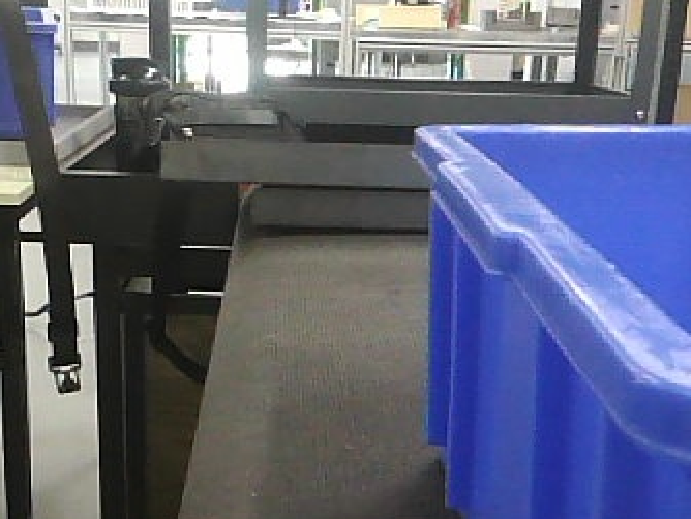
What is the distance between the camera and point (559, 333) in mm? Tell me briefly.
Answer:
About 249 millimeters from the camera.
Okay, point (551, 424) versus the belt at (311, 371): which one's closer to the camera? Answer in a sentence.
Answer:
Pretty sure it's point (551, 424).
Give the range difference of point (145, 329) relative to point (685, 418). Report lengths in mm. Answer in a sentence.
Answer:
Point (145, 329) is 1328 millimeters farther back.
